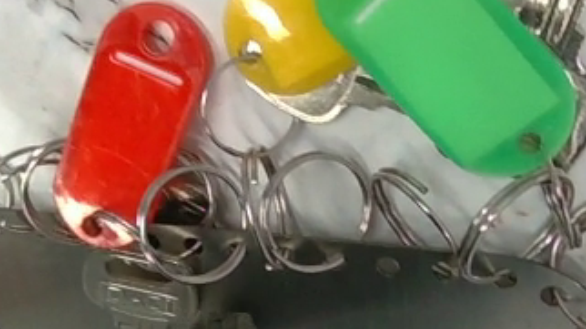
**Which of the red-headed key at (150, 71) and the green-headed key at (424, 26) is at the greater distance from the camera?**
the red-headed key

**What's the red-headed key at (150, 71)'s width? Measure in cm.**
2.1 cm

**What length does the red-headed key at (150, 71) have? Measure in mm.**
50 mm

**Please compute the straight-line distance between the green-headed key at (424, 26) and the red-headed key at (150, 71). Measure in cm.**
5.1 cm

